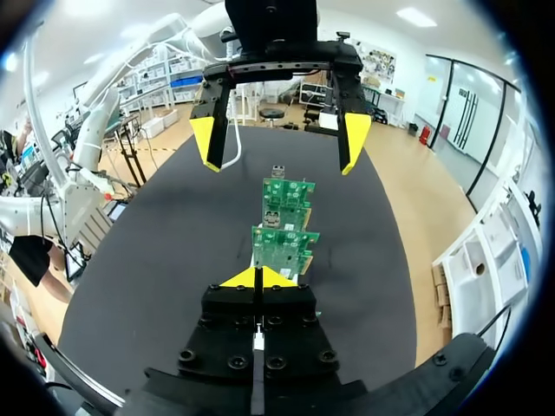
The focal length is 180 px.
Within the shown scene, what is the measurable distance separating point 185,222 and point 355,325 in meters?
0.373

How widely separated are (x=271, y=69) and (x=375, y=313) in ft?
1.162

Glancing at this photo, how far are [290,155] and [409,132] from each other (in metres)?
4.419

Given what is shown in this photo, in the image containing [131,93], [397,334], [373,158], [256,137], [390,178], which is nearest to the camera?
[397,334]

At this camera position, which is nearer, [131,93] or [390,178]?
[390,178]

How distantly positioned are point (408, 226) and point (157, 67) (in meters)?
5.919

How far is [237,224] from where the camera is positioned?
36.0 cm

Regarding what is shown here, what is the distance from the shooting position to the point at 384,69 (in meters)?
2.592

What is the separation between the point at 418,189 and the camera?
1.611 meters

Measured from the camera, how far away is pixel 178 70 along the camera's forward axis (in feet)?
10.819

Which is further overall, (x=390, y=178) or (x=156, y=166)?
(x=156, y=166)

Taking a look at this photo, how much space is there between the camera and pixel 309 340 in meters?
0.055

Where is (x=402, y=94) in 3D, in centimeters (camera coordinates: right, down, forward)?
(316.0, -252.9, 279.6)

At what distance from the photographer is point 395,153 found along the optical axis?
2168mm

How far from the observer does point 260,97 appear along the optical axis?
3.364 meters

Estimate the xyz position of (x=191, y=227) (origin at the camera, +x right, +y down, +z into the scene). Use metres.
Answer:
(-0.154, 0.051, 0.351)

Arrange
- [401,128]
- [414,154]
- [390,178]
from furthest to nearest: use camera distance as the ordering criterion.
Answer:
[401,128]
[414,154]
[390,178]

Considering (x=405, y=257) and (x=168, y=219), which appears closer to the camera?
(x=405, y=257)

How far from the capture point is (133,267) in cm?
27.2

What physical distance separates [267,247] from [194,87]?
4.868m

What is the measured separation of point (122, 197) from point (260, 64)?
2.092 metres

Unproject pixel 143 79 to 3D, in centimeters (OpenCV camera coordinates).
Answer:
(-248.6, -249.9, 243.1)

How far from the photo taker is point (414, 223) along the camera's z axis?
1267mm
